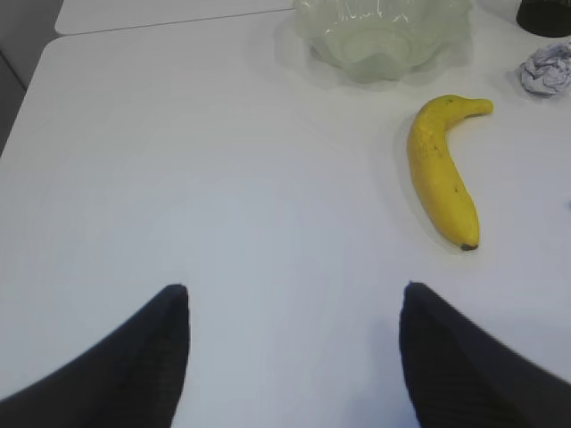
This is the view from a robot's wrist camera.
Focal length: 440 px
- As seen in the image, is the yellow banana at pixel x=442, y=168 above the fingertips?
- yes
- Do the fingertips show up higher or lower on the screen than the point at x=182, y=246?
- lower
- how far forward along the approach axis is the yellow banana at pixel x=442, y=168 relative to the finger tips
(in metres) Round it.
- 0.28 metres
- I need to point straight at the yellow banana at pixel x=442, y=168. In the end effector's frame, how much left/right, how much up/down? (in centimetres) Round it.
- right: 14 centimetres, down: 4 centimetres
